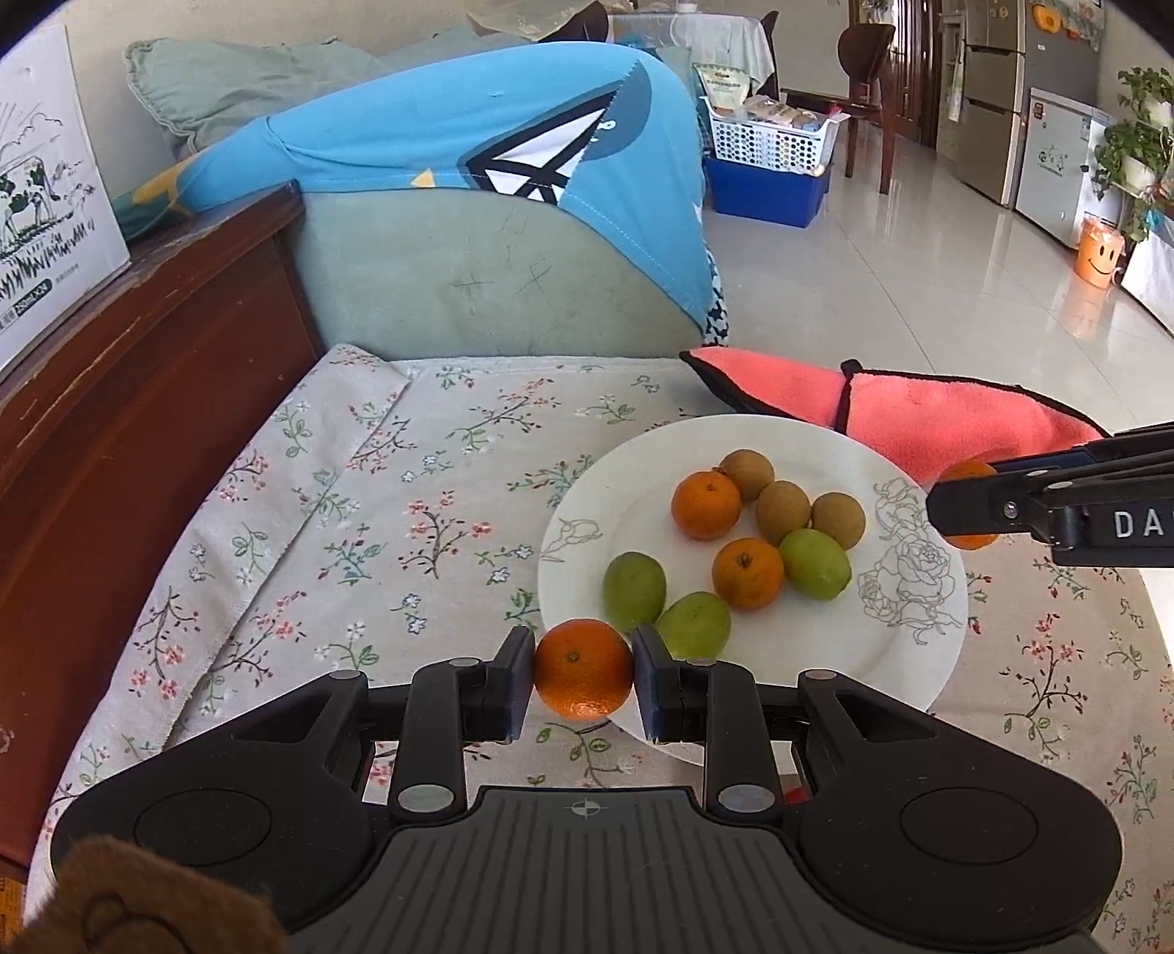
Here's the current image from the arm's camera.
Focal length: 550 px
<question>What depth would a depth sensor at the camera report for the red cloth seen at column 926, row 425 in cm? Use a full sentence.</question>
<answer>Relative to the camera, the red cloth seen at column 926, row 425 sits at a depth of 27.4 cm.</answer>
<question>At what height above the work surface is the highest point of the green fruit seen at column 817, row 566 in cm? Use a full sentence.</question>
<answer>Measured up from the work surface, the highest point of the green fruit seen at column 817, row 566 is at 3.0 cm.</answer>
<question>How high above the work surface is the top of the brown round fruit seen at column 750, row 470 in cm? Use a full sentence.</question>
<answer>Measured up from the work surface, the highest point of the brown round fruit seen at column 750, row 470 is at 3.0 cm.</answer>
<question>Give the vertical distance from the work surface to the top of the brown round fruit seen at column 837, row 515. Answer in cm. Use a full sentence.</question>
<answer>The top of the brown round fruit seen at column 837, row 515 is 3.1 cm above the work surface.</answer>
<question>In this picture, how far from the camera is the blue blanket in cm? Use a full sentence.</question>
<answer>From where the picture was taken, the blue blanket is about 28.7 cm away.</answer>
